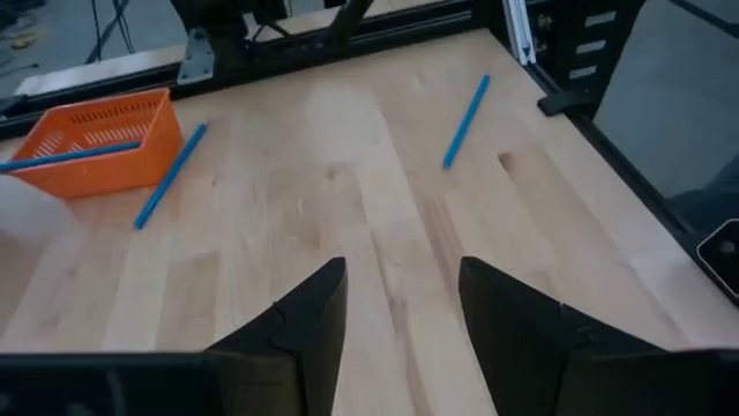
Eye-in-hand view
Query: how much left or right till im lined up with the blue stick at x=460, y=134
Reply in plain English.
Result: 8.2 centimetres to the right, roughly.
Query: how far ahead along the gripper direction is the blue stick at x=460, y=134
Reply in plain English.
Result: 30.5 centimetres in the pointing direction.
